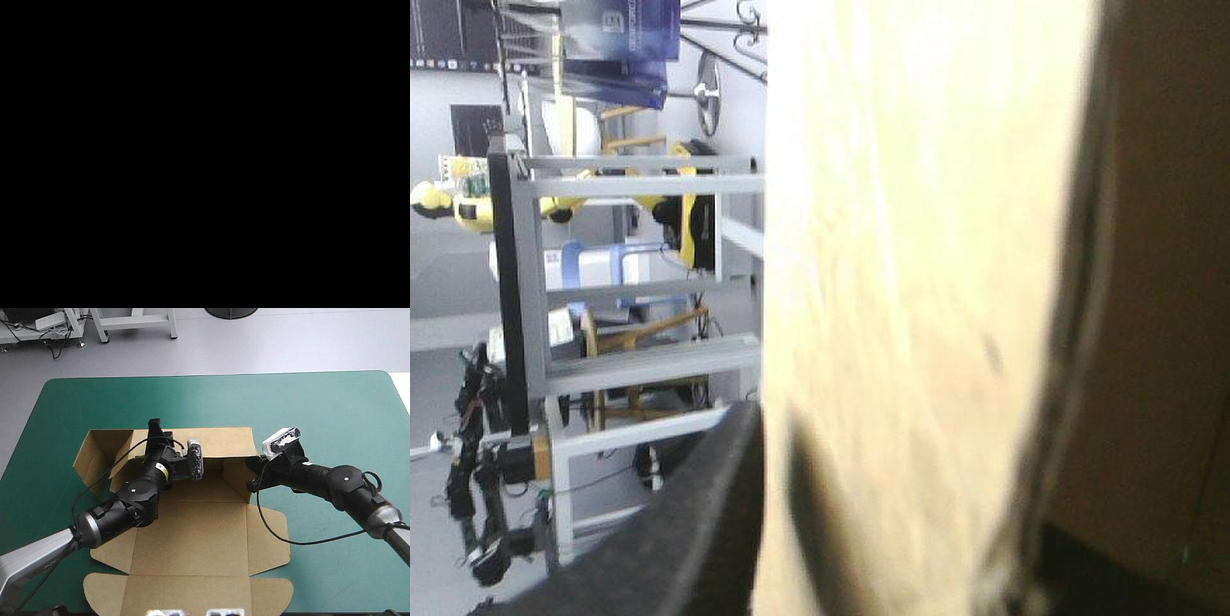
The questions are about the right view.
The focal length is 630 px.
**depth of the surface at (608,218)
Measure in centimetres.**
557.2 cm.

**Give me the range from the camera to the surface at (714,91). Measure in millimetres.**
3585 mm.

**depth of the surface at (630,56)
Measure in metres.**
2.320 m.

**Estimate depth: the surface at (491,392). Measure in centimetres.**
227.0 cm.

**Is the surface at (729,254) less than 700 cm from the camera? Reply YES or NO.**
YES.

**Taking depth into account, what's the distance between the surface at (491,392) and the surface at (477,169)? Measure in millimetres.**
1071 mm.

